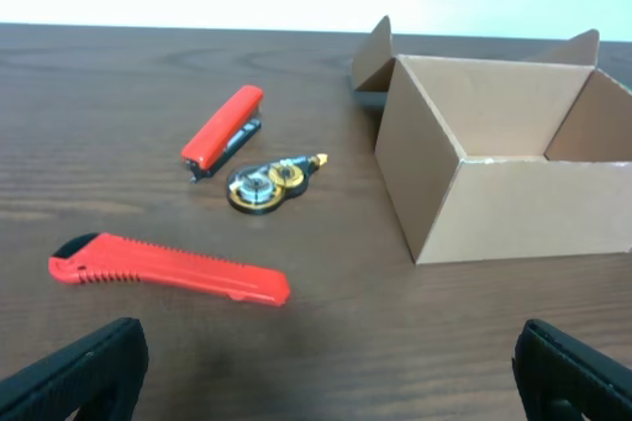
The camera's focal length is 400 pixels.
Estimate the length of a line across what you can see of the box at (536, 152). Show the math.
True size ≈ 16.8 cm
Endpoints: (531, 58), (542, 255)
Size in the image = √((542 - 531)² + (255 - 58)²) = 197 px
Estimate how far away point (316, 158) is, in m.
0.355
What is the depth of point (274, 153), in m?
0.370
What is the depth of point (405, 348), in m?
0.245
